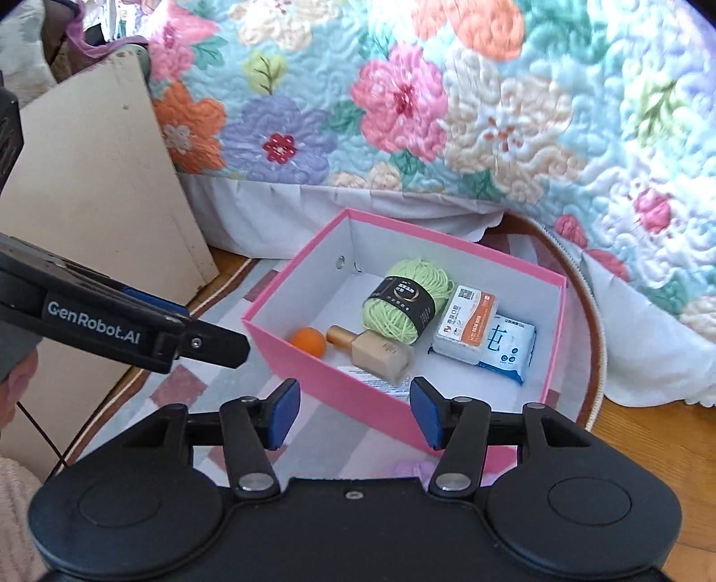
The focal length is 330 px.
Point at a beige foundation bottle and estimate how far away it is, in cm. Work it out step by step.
Position in the image: (381, 356)
Opposite edges: (359, 367), (376, 333)
Size in pixels = sqrt((376 - 359)**2 + (367 - 333)**2) = 38 px
Physical size ~ 4.0 cm
Depth = focal length * physical size / size in pixels = 330 * 4.0 / 38 = 34.7 cm
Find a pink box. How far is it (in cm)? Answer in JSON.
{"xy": [321, 289], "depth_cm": 42.2}
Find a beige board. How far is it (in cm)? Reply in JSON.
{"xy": [93, 190], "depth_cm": 27.6}
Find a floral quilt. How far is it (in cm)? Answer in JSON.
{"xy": [570, 114], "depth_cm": 19.2}
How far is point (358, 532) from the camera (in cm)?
4.6
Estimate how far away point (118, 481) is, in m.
0.05
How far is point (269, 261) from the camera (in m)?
0.52
